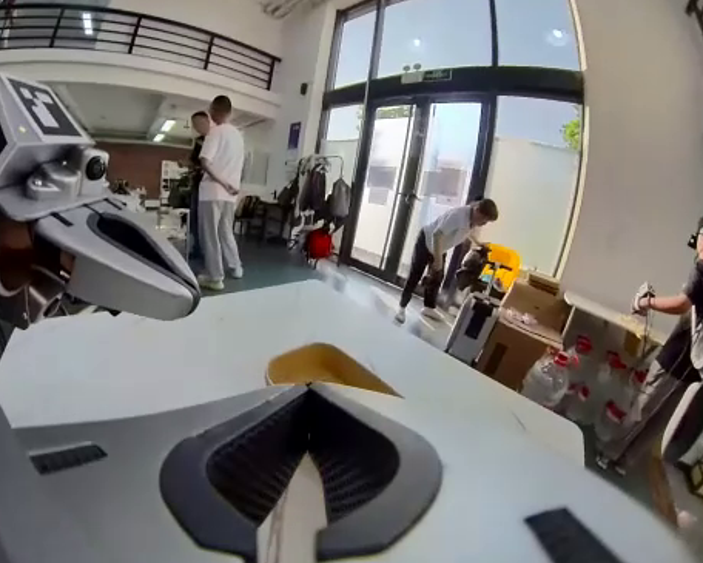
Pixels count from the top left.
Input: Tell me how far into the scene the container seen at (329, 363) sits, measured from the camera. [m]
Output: 0.33
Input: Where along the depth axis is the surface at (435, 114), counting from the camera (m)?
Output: 2.37
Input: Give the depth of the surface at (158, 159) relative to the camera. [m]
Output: 5.25
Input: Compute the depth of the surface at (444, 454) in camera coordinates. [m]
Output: 0.26
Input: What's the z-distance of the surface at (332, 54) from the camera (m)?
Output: 2.91
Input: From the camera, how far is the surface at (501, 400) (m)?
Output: 0.37
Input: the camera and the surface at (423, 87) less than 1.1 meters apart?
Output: No.
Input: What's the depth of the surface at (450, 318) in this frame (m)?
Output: 2.57
